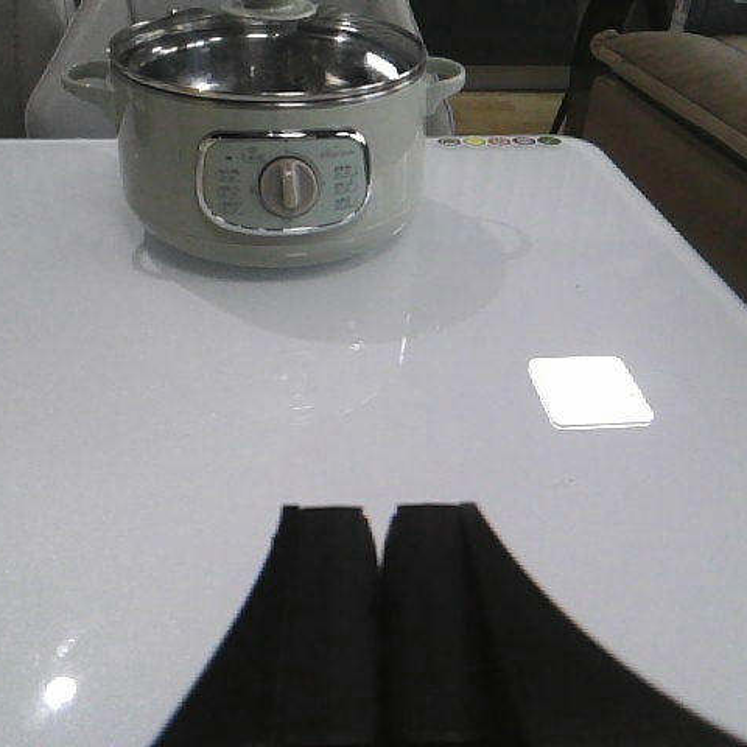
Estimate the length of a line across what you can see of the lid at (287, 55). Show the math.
Real span ≈ 23.1 cm
Endpoints: (111, 59), (424, 52)
Apparent span = √((424 − 111)² + (59 − 52)²) = 313 px
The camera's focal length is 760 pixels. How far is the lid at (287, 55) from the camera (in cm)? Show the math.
Distance = focal length × real span / apparent span = 760 × 23.1 / 313 = 56.1 cm
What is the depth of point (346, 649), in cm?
8.5
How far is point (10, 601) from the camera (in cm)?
35.3
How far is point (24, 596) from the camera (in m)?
0.355
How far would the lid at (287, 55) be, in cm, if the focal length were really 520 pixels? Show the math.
Distance = focal length × real span / apparent span = 520 × 23.1 / 313 = 38.4 cm
